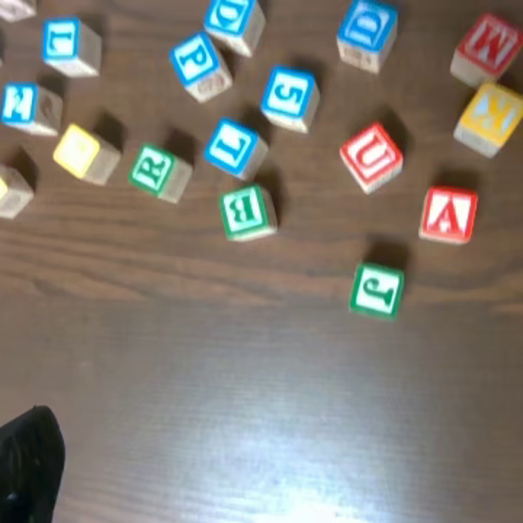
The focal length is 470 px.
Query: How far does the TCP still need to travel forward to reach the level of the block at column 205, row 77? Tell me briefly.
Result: The block at column 205, row 77: 0.277m.
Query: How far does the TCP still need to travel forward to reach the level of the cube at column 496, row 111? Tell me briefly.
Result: The cube at column 496, row 111: 0.225m.
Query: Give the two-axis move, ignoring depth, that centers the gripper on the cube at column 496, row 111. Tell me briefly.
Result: The move is 0.126m to the right and 0.035m up.
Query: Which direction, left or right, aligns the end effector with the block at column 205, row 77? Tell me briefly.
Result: Left!
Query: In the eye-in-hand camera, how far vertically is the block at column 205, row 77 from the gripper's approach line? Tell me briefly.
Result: Offset is 0.050m up.
